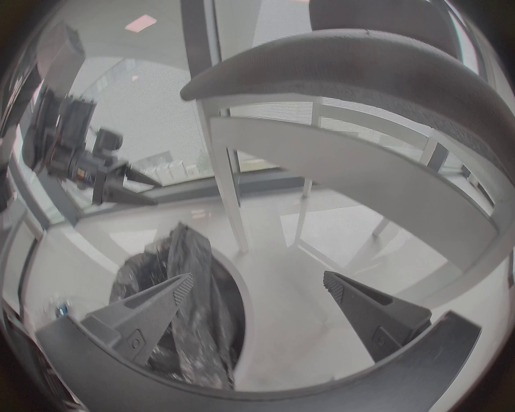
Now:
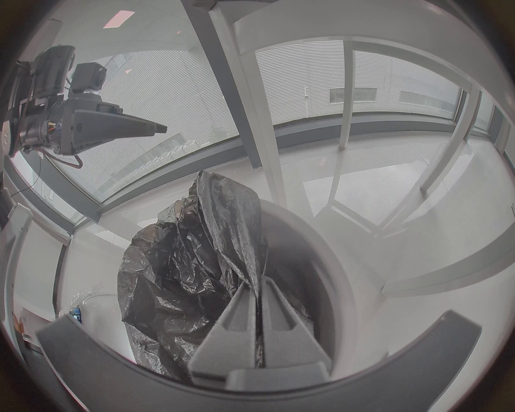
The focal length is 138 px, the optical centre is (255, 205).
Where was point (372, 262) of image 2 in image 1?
[317, 297]
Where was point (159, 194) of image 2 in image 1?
[140, 215]
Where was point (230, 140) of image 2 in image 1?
[211, 178]
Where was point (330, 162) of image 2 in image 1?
[295, 207]
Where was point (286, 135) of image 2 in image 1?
[258, 181]
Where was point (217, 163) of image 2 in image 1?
[197, 196]
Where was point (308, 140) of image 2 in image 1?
[277, 187]
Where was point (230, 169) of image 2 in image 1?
[207, 204]
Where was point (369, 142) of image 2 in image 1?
[331, 191]
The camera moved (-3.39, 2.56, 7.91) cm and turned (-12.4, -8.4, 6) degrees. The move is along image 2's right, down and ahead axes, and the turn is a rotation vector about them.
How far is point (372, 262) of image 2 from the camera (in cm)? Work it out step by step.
Same point in image 1: (317, 297)
Lens distortion: too large to triangulate
Depth ~ 23.8 cm
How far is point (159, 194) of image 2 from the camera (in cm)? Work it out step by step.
Same point in image 1: (140, 215)
Lens distortion: too large to triangulate
Depth ~ 59.3 cm
